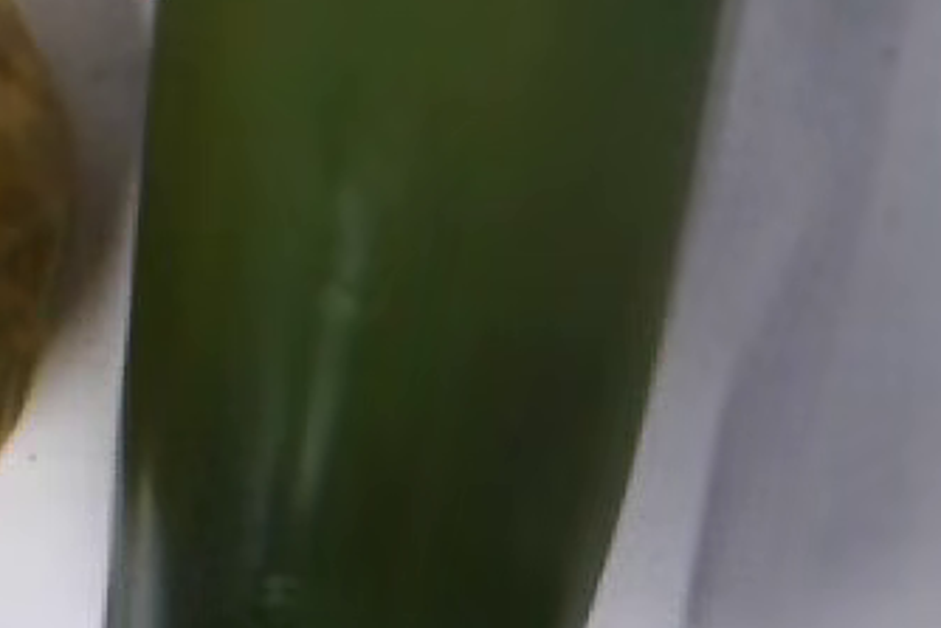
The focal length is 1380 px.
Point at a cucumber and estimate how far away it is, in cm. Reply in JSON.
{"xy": [429, 80], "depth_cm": 10.1}
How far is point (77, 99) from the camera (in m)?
0.149
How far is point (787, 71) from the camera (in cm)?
12.7
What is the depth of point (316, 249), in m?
0.105
